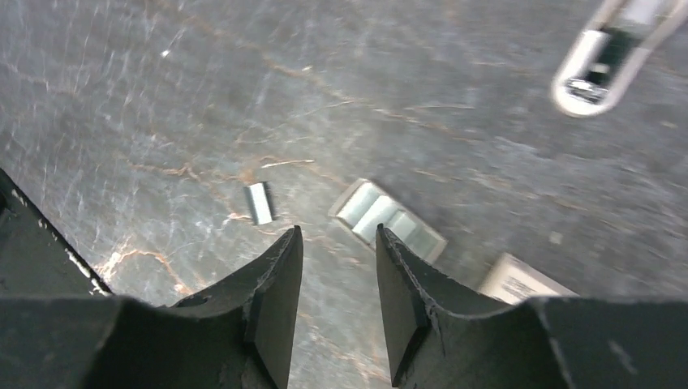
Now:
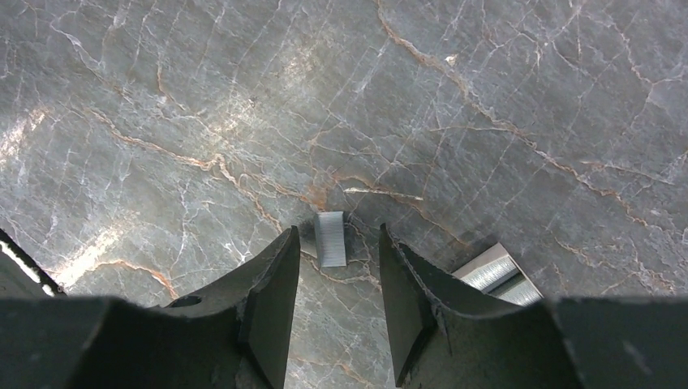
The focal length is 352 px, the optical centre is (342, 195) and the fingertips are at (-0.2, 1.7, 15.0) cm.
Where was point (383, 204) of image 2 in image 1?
[287, 170]
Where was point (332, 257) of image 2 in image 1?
[263, 216]
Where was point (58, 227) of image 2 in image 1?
[100, 234]
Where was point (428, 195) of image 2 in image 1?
[315, 157]
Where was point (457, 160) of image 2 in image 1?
[327, 128]
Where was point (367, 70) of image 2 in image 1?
[261, 88]
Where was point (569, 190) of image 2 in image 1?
[406, 130]
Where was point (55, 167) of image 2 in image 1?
[98, 194]
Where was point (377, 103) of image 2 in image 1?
[271, 106]
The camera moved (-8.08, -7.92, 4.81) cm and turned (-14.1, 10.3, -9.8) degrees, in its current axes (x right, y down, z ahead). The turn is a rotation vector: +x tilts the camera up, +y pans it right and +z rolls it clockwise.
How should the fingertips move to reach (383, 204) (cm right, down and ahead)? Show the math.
Match in image 1: (287, 170)
Lens distortion: small
Corrected for the turn = (287, 170) rotated by (14.1, -10.3, 9.8) degrees = (228, 60)
Disparity in x = 228 − 383 = -155 px
Pixels from centre = 228 − 342 = -114 px
Depth = (focal length × move right − pixels from centre × move ahead) / disparity = (352 × (-8.08) − (-114) × 4.81) / (-155) = (-2844.16 − (-548.34)) / (-155) = -2295.82 / (-155) = 14.8 cm
Right of the camera = (x − centre x) × depth / focal length = (383 − 342) × 14.8 / 352 = 1.7 cm
Down from the camera = (y − centre y) × depth / focal length = (204 − 195) × 14.8 / 352 = 0.4 cm
From the fingertips = (right, down, depth) − fingertips = (1.7, 0.4, 14.8) − (-0.2, 1.7, 15.0) = (1.9, -1.3, -0.2) cm
Is that point where the fingertips would close? maybe
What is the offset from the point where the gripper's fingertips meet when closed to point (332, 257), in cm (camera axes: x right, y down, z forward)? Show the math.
Match in image 1: (263, 216)
Lens distortion: small
Corrected for the turn = (263, 216) rotated by (14.1, -10.3, 9.8) degrees = (196, 107)
Disparity in y = 107 − 257 = -150 px
Pixels from centre = 107 − 195 = -88 px
Depth = (focal length × move down − pixels from centre × move ahead) / disparity = (352 × (-7.92) − (-88) × 4.81) / (-150) = (-2787.84 − (-423.28)) / (-150) = -2364.56 / (-150) = 15.8 cm
Right of the camera = (x − centre x) × depth / focal length = (332 − 342) × 15.8 / 352 = -0.4 cm
Down from the camera = (y − centre y) × depth / focal length = (257 − 195) × 15.8 / 352 = 2.8 cm
From the fingertips = (right, down, depth) − fingertips = (-0.4, 2.8, 15.8) − (-0.2, 1.7, 15.0) = (-0.2, 1.1, 0.8) cm
Is that point where the fingertips would close? maybe
